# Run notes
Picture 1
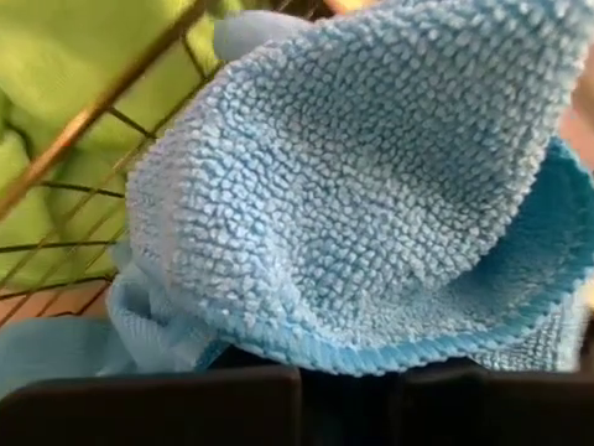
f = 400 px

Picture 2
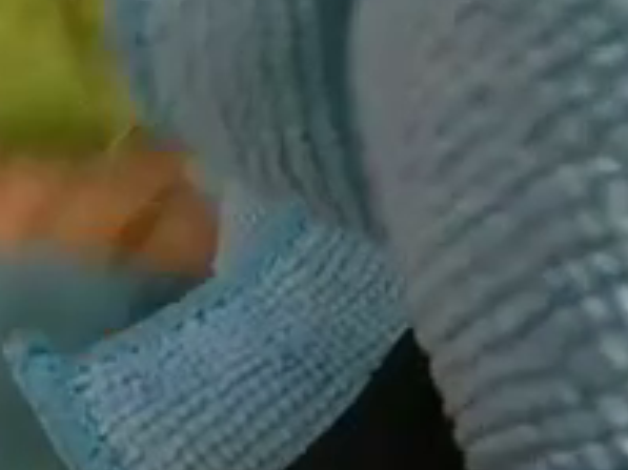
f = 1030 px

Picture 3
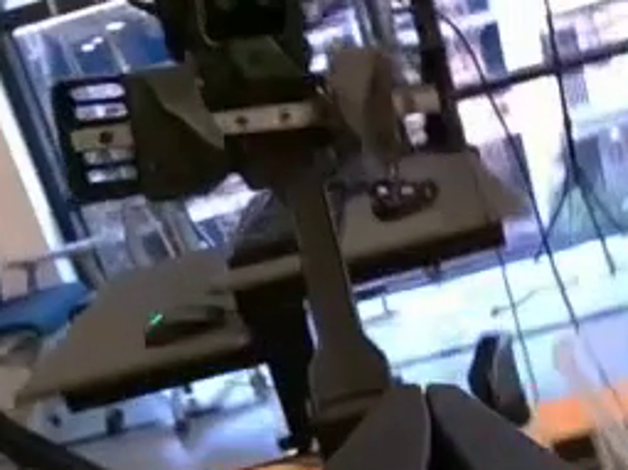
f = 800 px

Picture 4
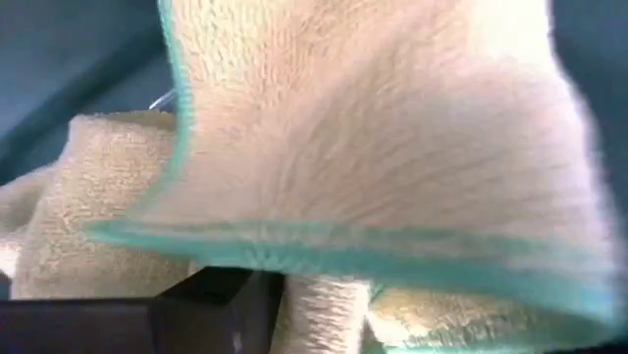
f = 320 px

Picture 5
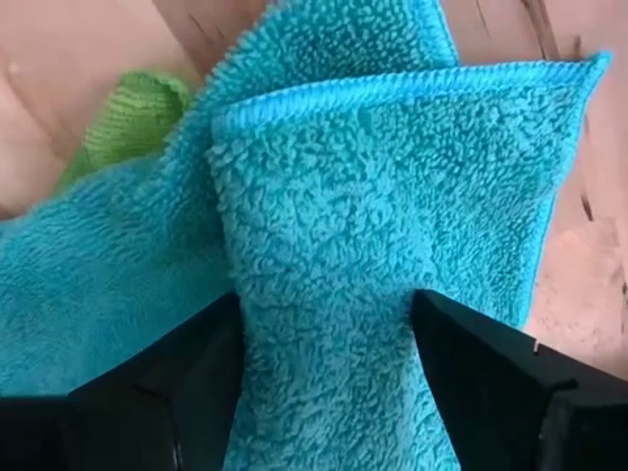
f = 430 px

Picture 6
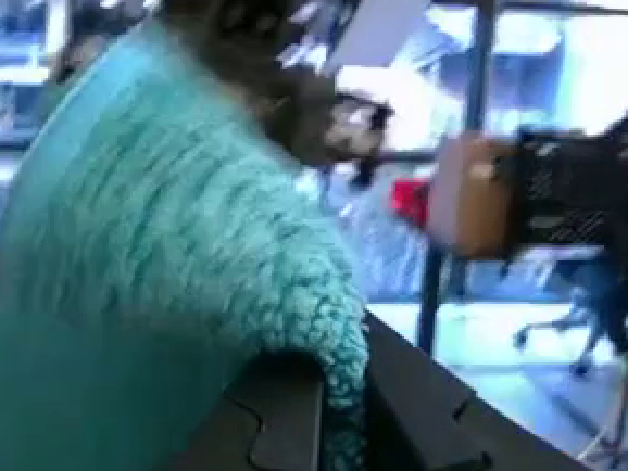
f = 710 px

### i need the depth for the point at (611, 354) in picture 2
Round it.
Around 6 centimetres.

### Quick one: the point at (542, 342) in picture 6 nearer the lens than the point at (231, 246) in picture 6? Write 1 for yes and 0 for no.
0

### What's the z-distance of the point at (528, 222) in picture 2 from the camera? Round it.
Estimated at 7 centimetres.

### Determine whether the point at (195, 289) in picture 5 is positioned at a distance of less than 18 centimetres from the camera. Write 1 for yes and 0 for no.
1

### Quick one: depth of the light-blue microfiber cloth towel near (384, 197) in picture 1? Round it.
The depth is 8 centimetres.

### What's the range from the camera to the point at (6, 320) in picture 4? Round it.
The camera is 3 centimetres from the point at (6, 320) in picture 4.

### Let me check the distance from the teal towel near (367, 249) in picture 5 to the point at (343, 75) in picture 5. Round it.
Looks like 4 centimetres.

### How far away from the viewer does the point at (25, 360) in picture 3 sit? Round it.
Around 322 centimetres.

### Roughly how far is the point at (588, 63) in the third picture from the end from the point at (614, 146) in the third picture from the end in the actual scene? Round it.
They're about 4 centimetres apart.

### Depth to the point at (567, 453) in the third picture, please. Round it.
73 centimetres from the camera.

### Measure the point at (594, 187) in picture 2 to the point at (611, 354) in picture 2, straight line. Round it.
They're about 1 centimetre apart.

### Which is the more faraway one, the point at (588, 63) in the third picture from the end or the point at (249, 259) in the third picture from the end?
I think the point at (588, 63) in the third picture from the end.

